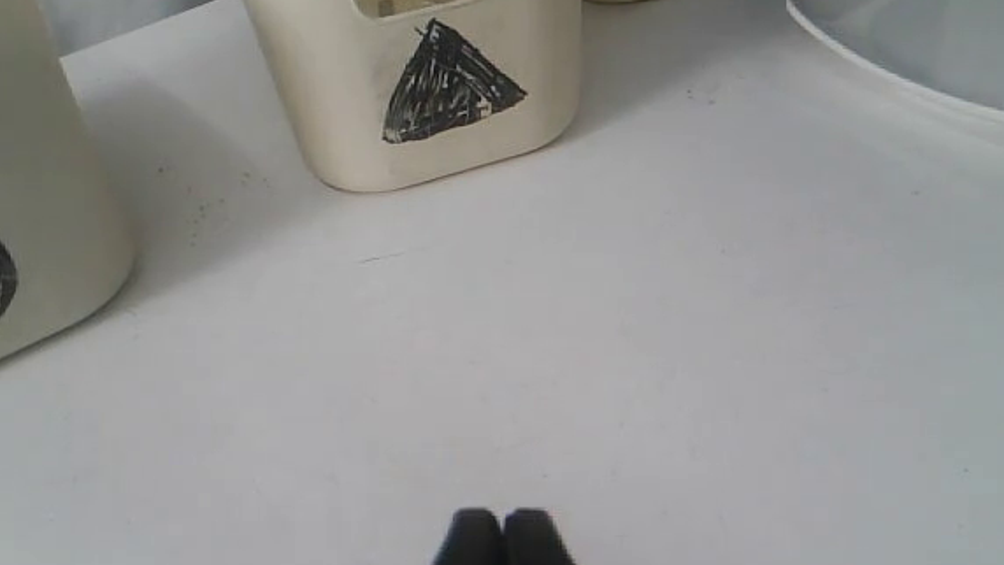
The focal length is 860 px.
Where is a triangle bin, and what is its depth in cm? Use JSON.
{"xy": [458, 83], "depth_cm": 42.3}
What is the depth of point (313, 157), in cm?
45.8
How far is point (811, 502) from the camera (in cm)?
27.6
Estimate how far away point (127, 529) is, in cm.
30.5
